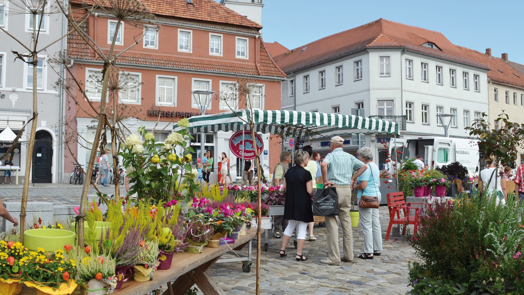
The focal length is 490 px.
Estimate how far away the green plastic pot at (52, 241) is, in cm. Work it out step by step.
Edges: (23, 239), (74, 241)
Actual size ~ 26.5 cm
Apparent size = sqrt((74 - 23)**2 + (241 - 239)**2) = 51 px
Depth = focal length * actual size / apparent size = 490 * 26.5 / 51 = 254.6 cm
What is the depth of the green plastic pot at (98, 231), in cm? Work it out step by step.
Edges: (70, 226), (109, 227)
Actual size ~ 22.4 cm
Apparent size = sqrt((109 - 70)**2 + (227 - 226)**2) = 39 px
Depth = focal length * actual size / apparent size = 490 * 22.4 / 39 = 281.4 cm
